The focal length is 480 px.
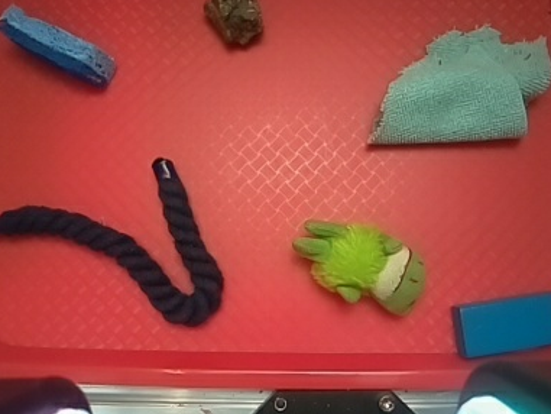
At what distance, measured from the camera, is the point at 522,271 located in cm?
30.8

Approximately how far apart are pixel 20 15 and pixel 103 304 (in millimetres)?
197

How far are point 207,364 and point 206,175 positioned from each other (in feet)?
0.395

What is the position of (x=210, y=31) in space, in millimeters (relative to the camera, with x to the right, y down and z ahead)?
(-45, -121, 331)

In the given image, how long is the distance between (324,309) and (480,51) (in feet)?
0.640

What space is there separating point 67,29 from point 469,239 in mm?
309

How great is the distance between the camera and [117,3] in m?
0.332

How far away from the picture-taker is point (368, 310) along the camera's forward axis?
0.992 feet

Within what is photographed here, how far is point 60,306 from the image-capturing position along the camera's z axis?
0.301 metres

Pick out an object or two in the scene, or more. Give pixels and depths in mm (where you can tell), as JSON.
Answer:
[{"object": "small blue block", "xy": [511, 323], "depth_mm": 287}, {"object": "green plush toy", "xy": [360, 264], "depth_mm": 290}, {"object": "rope", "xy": [135, 251]}, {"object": "tray", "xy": [256, 365], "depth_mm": 287}, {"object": "pale cloth", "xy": [460, 91], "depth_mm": 303}, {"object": "blue sponge", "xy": [55, 42], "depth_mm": 306}]

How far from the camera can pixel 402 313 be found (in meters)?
0.294

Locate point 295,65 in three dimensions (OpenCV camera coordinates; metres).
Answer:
(0.014, -0.096, 0.328)

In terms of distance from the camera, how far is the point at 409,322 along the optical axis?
302mm

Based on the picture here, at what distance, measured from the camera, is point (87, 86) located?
0.324 metres

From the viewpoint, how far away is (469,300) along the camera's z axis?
0.997 feet
